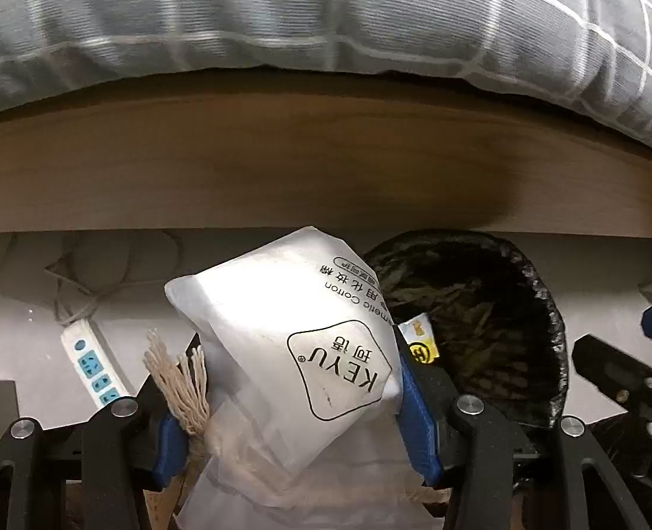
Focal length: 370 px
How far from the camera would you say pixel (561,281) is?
Somewhere near 24.1 in.
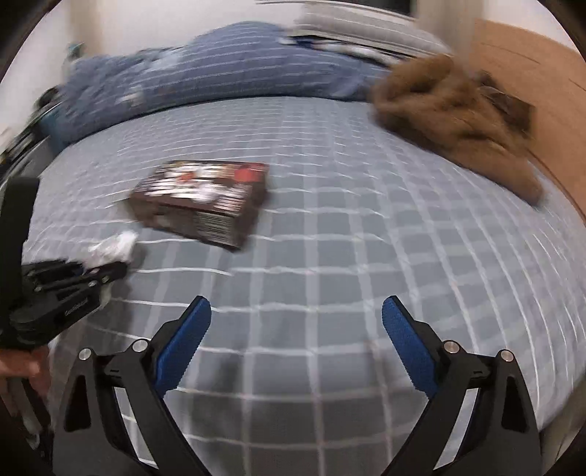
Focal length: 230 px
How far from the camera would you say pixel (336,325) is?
Somewhere near 6.6 in.
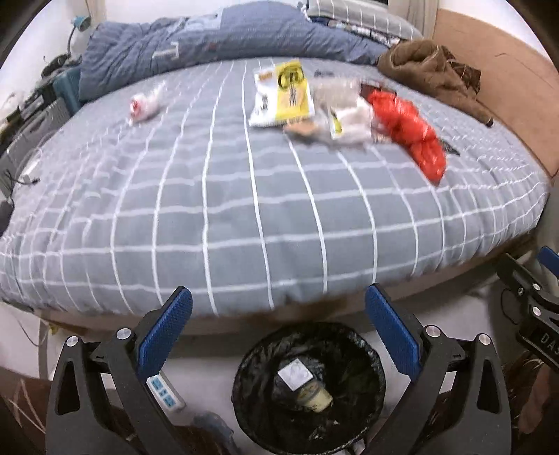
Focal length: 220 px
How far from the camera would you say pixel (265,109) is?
Somewhere near 10.3 in.
